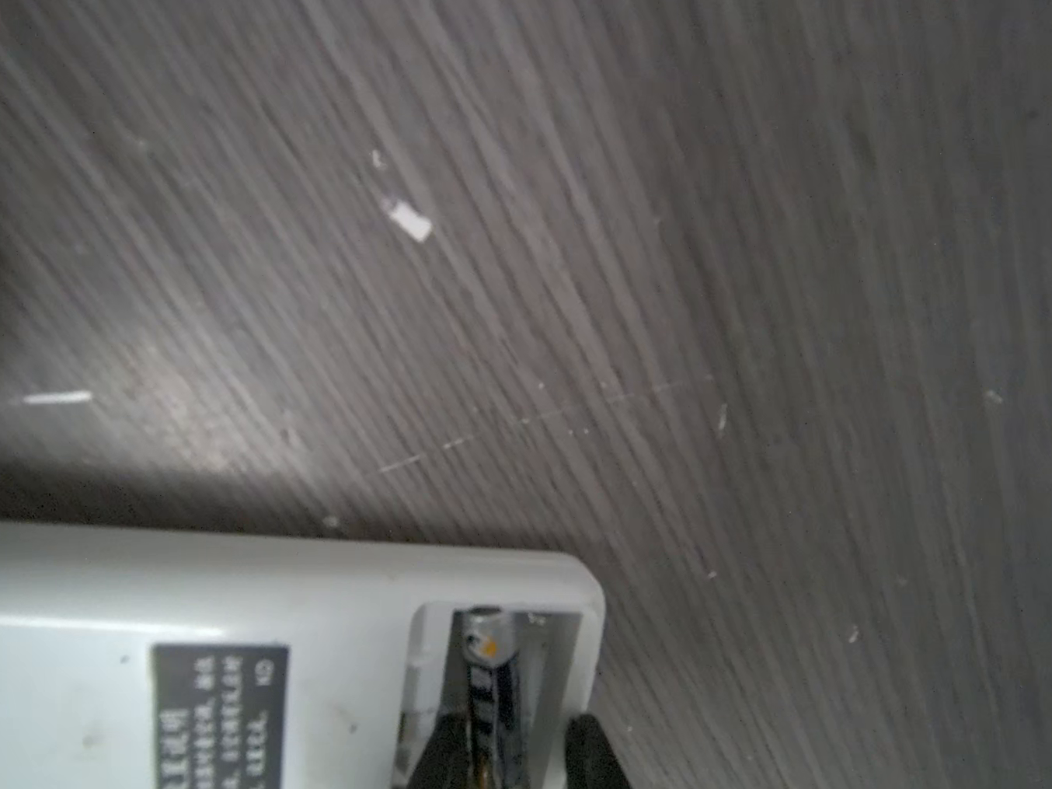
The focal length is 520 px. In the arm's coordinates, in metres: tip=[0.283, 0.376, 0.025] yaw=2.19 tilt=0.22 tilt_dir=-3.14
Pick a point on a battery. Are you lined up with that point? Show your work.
Battery: at (494, 687)
Going straight down, the gripper lands at: (514, 728)
Offset right in the picture ≈ -0.004 m
Offset up in the picture ≈ 0.013 m
Picture right, in the arm's axes = (cos(yaw), sin(yaw)) = (cos(2.19), sin(2.19)) = (-0.580, 0.814)
Picture up, in the arm's axes = (-sin(yaw), cos(yaw)) = (-0.814, -0.580)
Move = offset right × picture right + offset up × picture up = -0.004 × (-0.580, 0.814) + 0.013 × (-0.814, -0.580) = (-0.008, -0.011) m
New position = tip + move = (0.283, 0.376) + (-0.008, -0.011) = (0.275, 0.365) m
Length of the move = √((-0.008)² + (-0.011)²) = 0.014 m
Lined up (within 0.02 m)? 0.014 < 0.02, so yes
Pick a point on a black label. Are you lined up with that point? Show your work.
Black label: at (220, 684)
Going straight down, the gripper lands at: (514, 728)
Offset right in the picture ≈ -0.043 m
Offset up in the picture ≈ 0.024 m
Picture right, in the arm's axes = (cos(yaw), sin(yaw)) = (cos(2.19), sin(2.19)) = (-0.580, 0.814)
Picture up, in the arm's axes = (-sin(yaw), cos(yaw)) = (-0.814, -0.580)
Move = offset right × picture right + offset up × picture up = -0.043 × (-0.580, 0.814) + 0.024 × (-0.814, -0.580) = (0.005, -0.049) m
New position = tip + move = (0.283, 0.376) + (0.005, -0.049) = (0.288, 0.327) m
Length of the move = √(0.005² + (-0.049)²) = 0.049 m
Lined up (within 0.02 m)? 0.049 ≥ 0.02, so no
